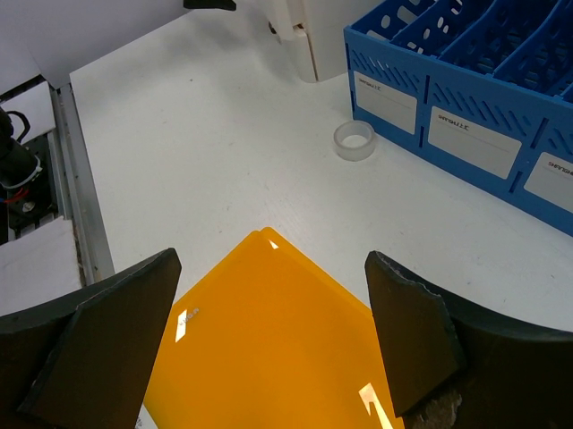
Depth reading at the spot at pixel (218, 342), in meters? Number only.

0.338

How much farther off is the spot at pixel (12, 163) than the spot at pixel (339, 273), in meters? Number only.

0.156

Can you see whether the spot at pixel (251, 301) or the spot at pixel (38, 19) is farther from the camera?

spot at pixel (38, 19)

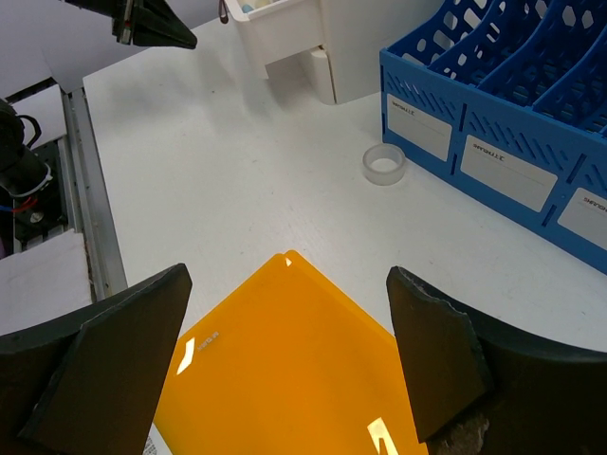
Depth reading at the spot at pixel (8, 301), in meters? Number only.

0.447

Can you see whether the spot at pixel (578, 148) or the spot at pixel (153, 284) is farther from the camera?

spot at pixel (578, 148)

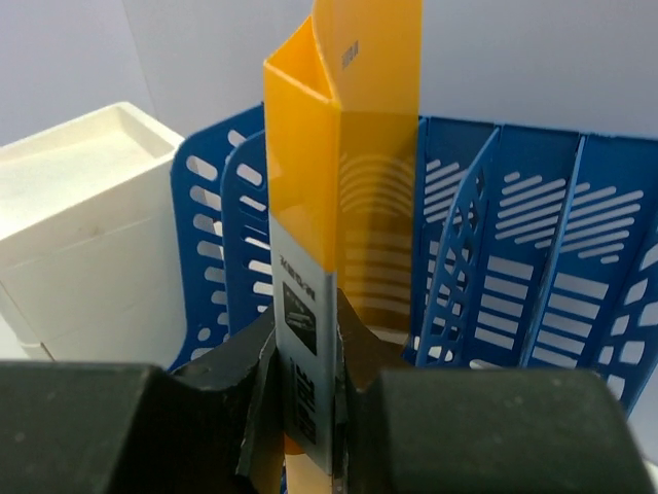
Depth reading at the spot at pixel (65, 346), in meters? Number only.

0.359

Can you see whether the spot at pixel (506, 302) or the spot at pixel (436, 431) is farther from the camera?

spot at pixel (506, 302)

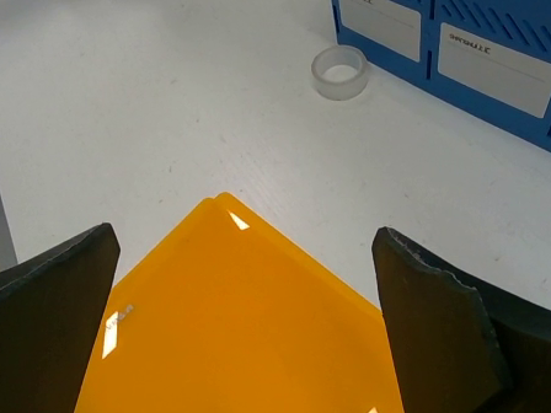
Depth reading at the spot at pixel (313, 346), in meters? Number only.

0.324

